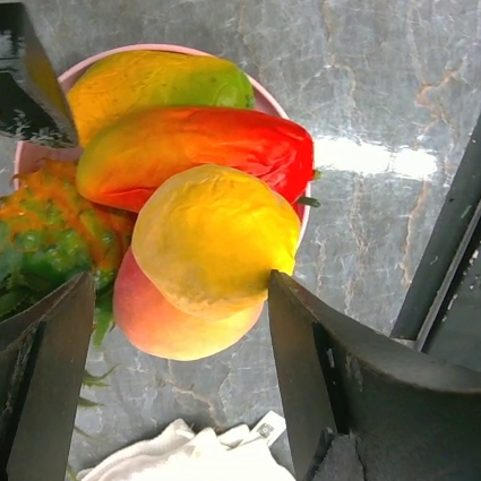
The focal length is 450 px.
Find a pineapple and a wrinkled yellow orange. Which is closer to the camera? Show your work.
Pineapple: pixel (46, 235), depth: about 22.7 cm
Wrinkled yellow orange: pixel (213, 232), depth: about 14.7 cm
Compare the depths: 14.7 < 22.7
Closer: wrinkled yellow orange
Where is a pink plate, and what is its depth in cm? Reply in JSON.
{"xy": [28, 155], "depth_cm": 29.7}
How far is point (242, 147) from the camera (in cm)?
19.3
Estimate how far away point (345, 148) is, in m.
0.298
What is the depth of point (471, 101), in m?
0.277
